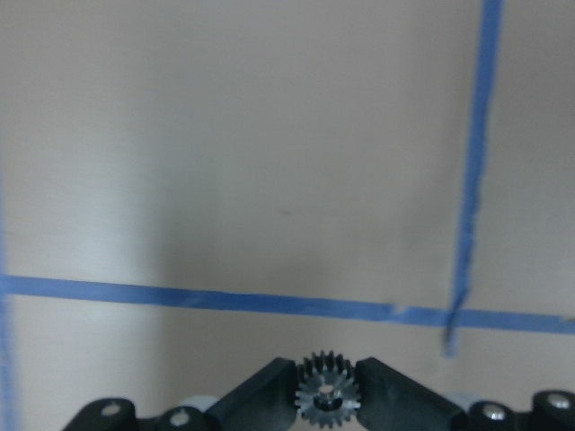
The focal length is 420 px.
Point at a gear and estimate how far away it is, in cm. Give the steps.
Location: (332, 370)
Opposite edges: (298, 389), (358, 389)
Apparent size = 358 - 298 = 60 px
Real size ≈ 1.8 cm
Distance = focal length * real size / apparent size = 420 * 1.8 / 60 = 12.6 cm
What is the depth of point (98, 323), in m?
0.221
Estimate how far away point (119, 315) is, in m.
0.221
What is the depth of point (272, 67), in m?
0.201
